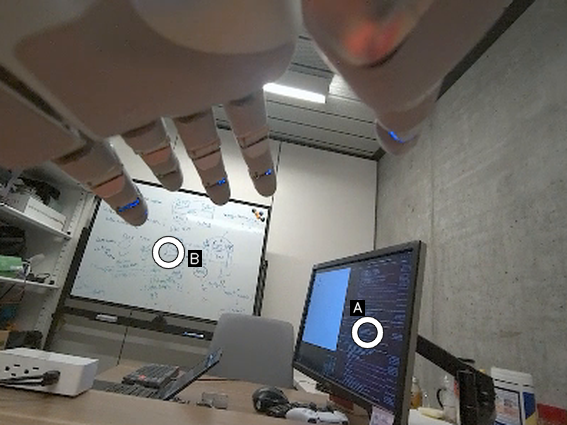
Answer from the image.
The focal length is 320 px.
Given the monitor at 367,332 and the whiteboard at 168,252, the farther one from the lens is the whiteboard.
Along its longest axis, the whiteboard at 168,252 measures one hundred fourteen centimetres.
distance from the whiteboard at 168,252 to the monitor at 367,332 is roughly one hundred fifty-eight centimetres
